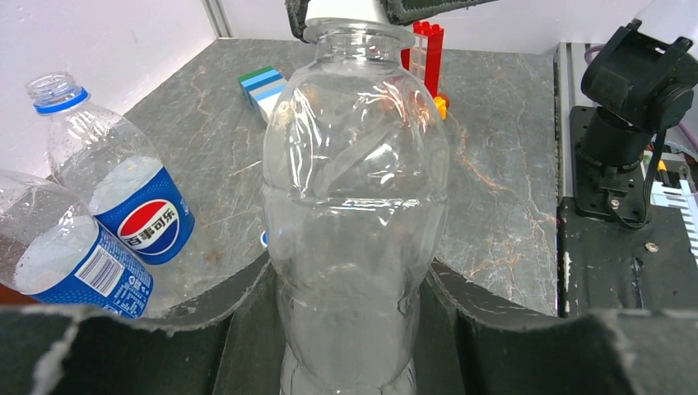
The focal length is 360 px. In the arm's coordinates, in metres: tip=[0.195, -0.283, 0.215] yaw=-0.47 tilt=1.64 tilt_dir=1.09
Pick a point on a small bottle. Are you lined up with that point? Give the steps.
Small bottle: at (68, 265)
Going straight down, the gripper lands at: (350, 243)
Gap right in the image ≈ -0.194 m
Gap up in the image ≈ 0.039 m (as if seen from straight overhead; perspective puts the point's pixel below the landing spot)
Image right, in the arm's axes = (cos(yaw), sin(yaw)) = (cos(-0.47), sin(-0.47)) = (0.892, -0.453)
Image up, in the arm's axes = (-sin(yaw), cos(yaw)) = (0.453, 0.892)
Move = gap right * image right + gap up * image up = -0.194 * (0.892, -0.453) + 0.039 * (0.453, 0.892) = (-0.155, 0.123) m
Target = tip + move = (0.195, -0.283) + (-0.155, 0.123) = (0.040, -0.160) m
Distance to move = sqrt((-0.155)^2 + 0.123^2) = 0.198 m
Lined up (within 0.02 m)? 0.198 >= 0.02, so no
